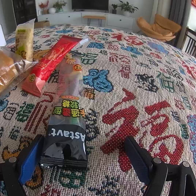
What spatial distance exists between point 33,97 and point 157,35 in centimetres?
176.4

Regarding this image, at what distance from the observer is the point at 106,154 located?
0.343ft

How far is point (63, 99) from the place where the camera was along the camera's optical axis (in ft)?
0.409

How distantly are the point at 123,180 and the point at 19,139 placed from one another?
12.1cm

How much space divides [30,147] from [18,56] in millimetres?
127

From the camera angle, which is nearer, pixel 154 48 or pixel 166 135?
pixel 166 135

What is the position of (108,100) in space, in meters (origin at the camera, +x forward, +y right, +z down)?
(0.152, 0.014, 0.004)

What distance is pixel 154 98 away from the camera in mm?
168

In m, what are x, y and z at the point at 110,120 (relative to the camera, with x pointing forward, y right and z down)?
(0.132, 0.015, 0.026)

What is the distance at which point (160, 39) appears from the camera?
136.8cm

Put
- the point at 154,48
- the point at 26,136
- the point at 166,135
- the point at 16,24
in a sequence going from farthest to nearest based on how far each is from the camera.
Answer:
the point at 16,24, the point at 154,48, the point at 166,135, the point at 26,136

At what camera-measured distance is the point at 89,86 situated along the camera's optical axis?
16.8cm

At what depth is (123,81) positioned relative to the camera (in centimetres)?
18.6

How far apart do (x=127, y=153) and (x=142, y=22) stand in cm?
204.7

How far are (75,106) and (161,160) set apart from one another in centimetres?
10.1

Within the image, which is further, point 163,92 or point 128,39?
point 128,39

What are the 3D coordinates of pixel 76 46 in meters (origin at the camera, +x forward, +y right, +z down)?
(0.255, -0.049, -0.128)

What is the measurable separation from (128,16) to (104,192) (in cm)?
282.7

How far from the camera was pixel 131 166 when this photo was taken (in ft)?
0.320

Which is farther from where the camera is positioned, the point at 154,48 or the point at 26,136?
the point at 154,48

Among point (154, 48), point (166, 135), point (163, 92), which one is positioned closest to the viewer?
point (166, 135)

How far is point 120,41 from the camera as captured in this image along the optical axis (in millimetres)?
318

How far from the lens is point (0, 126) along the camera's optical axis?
0.106 metres
